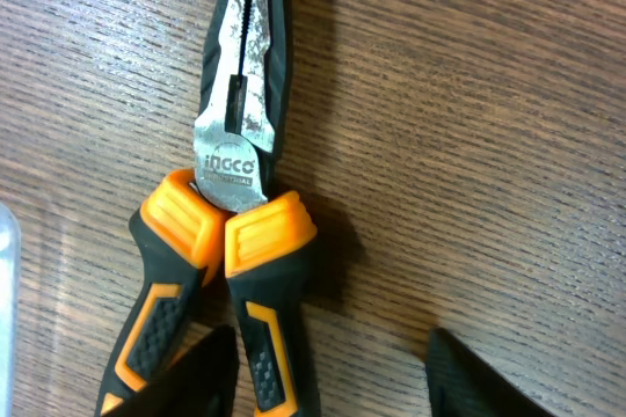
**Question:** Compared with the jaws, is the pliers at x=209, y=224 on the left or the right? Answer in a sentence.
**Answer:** The pliers at x=209, y=224 is positioned to the gripper's left.

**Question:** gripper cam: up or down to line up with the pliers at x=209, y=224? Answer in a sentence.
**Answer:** In this camera frame, the fingers aim at the pliers at x=209, y=224 once they move up.

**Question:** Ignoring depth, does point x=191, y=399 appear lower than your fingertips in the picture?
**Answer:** Yes.

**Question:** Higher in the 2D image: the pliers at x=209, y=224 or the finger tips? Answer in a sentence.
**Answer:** The pliers at x=209, y=224 is higher in the 2D image.

